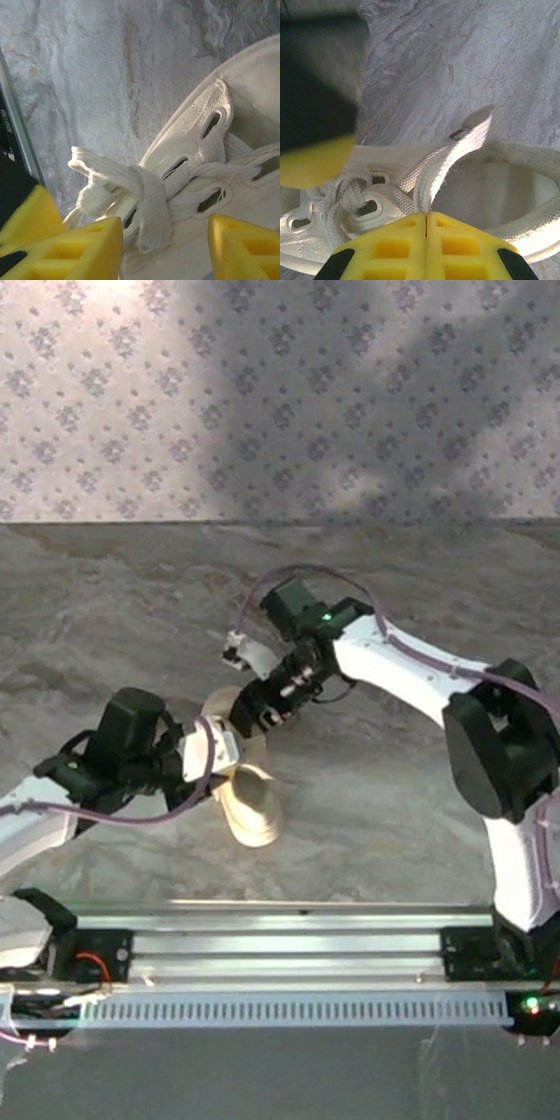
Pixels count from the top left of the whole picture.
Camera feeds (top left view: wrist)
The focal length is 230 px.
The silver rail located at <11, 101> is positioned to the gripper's left.
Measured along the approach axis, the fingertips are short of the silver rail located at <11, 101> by 11in.
